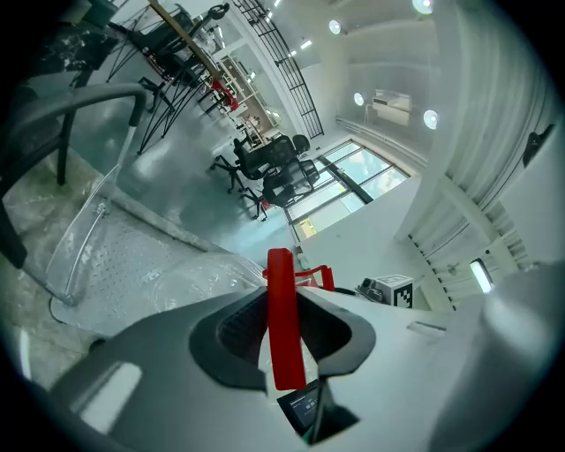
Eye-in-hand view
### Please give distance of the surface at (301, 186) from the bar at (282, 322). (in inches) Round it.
70 in.

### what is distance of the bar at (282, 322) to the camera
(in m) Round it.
0.08 m.

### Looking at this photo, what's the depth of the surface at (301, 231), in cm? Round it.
430 cm.

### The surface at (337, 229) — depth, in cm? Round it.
343 cm.

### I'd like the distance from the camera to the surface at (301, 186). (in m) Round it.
1.75 m.

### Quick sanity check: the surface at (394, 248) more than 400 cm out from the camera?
Nope.

